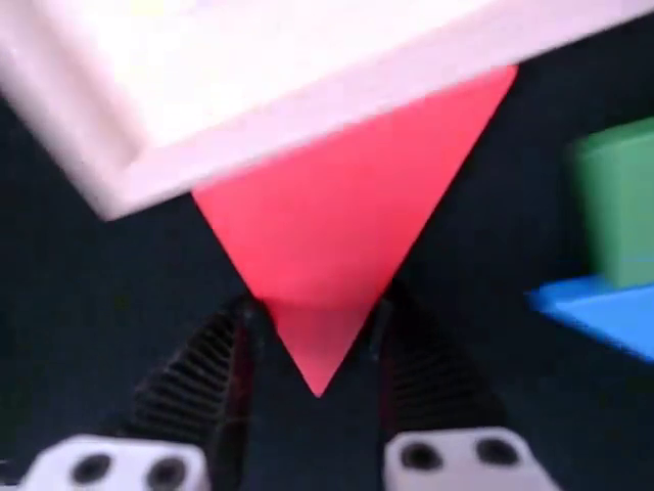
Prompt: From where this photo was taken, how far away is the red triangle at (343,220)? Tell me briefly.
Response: The distance between the lens and the red triangle at (343,220) is 11.3 cm.

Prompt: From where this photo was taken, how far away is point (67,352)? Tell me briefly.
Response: The distance between the lens and point (67,352) is 15.2 cm.

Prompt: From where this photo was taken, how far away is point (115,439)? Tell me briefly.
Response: The distance between the lens and point (115,439) is 7.9 cm.

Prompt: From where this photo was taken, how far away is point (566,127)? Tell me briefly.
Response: The distance between the lens and point (566,127) is 10.3 cm.

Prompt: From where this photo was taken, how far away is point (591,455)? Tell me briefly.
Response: The distance between the lens and point (591,455) is 16.2 cm.

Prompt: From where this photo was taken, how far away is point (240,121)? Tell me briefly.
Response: The distance between the lens and point (240,121) is 10.7 cm.

